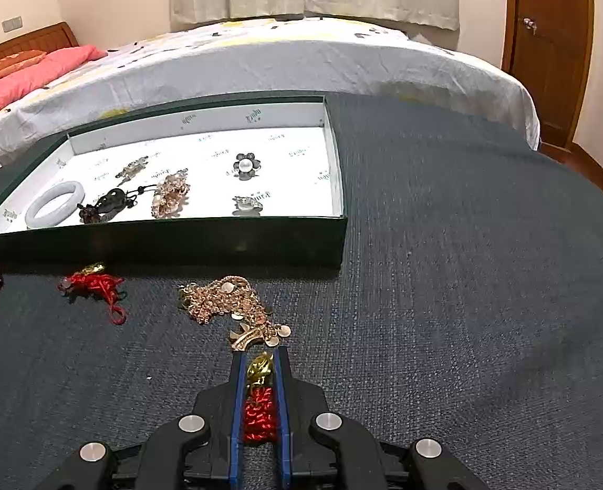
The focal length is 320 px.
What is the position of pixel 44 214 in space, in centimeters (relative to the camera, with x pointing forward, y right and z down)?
(24.2, -24.9, -3.8)

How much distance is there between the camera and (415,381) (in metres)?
0.131

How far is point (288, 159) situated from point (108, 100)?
0.517m

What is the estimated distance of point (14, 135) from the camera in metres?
0.564

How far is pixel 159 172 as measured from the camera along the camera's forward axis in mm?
274

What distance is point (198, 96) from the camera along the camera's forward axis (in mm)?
532

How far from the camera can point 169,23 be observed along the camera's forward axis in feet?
5.171

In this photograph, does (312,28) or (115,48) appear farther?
(115,48)

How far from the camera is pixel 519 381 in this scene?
0.126 metres

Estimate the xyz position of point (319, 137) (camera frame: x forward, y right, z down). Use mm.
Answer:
(313, 20, -108)

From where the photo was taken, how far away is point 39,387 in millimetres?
119

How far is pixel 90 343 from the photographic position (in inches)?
5.65

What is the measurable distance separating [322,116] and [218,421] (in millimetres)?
315

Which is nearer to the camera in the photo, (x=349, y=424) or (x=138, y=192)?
(x=349, y=424)

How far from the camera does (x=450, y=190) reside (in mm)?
249

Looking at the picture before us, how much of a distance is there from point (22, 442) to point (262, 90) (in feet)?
1.882

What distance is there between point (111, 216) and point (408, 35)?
198.2 cm

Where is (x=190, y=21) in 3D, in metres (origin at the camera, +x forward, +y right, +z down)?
(1.520, -0.604, -1.375)

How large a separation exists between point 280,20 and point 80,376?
1946 mm

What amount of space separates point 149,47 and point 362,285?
1310 mm

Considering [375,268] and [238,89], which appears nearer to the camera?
[375,268]

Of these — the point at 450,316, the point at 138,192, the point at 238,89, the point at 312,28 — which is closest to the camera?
the point at 450,316

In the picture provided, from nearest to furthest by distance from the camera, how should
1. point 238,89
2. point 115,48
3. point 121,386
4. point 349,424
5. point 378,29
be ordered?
point 349,424
point 121,386
point 238,89
point 378,29
point 115,48
